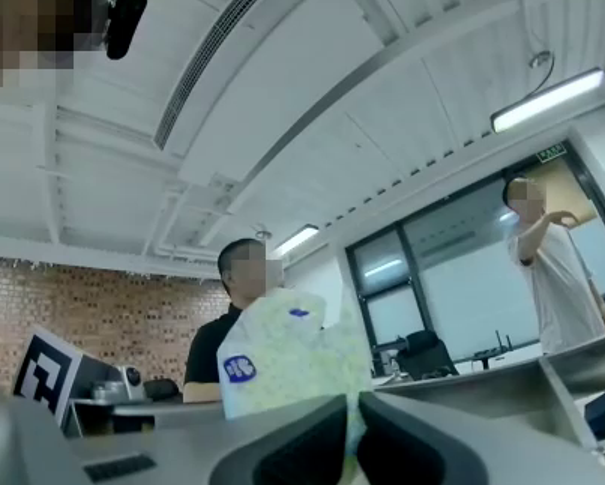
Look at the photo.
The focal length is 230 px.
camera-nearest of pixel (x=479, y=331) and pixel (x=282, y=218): Pixel (x=479, y=331).
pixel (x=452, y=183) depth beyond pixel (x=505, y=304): 60 cm.
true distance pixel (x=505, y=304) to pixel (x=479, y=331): 44 cm.
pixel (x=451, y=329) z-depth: 222 cm.
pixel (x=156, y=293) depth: 293 cm.
